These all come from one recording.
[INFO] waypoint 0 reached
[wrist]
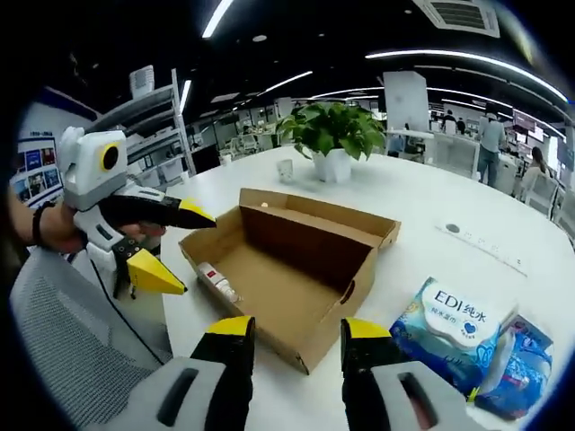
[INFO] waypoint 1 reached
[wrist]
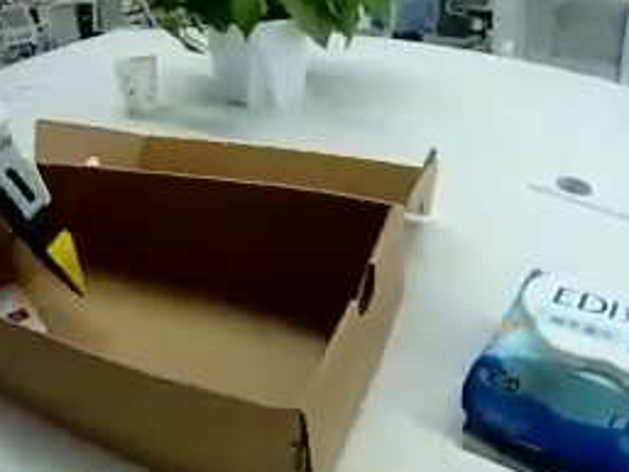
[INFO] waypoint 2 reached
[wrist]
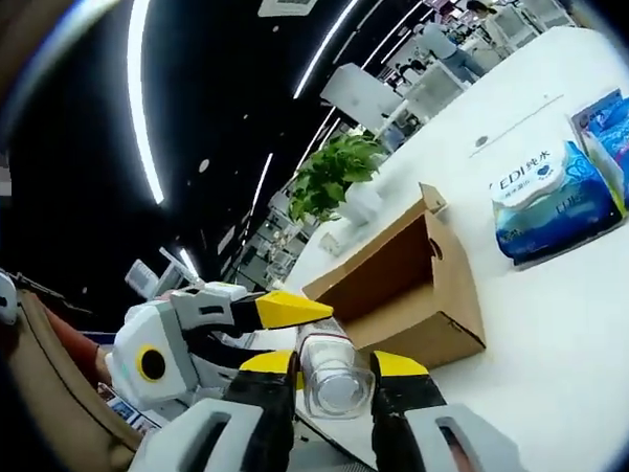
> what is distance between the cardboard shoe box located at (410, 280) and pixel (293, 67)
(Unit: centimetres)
418.2
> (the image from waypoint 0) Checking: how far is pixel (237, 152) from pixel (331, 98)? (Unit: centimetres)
336.0
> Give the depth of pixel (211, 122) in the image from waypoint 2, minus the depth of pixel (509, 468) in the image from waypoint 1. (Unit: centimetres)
232.7
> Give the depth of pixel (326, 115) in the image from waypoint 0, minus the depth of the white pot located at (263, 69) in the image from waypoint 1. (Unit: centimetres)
-19.3
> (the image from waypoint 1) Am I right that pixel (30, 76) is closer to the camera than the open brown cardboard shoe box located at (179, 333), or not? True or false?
False.
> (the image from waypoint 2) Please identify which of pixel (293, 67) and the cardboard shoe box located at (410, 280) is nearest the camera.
cardboard shoe box located at (410, 280)
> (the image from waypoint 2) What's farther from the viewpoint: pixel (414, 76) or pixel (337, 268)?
pixel (414, 76)
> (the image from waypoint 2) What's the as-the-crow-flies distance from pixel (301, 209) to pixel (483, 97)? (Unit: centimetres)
74.5
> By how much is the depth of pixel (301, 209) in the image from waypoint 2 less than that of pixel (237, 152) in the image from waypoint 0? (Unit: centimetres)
404.6
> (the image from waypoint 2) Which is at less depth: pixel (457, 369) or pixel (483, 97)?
pixel (457, 369)
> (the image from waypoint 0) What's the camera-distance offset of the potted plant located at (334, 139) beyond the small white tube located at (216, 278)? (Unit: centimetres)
25.9
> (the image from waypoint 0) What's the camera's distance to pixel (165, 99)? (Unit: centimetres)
154.0
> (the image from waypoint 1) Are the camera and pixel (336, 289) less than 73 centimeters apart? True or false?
True.
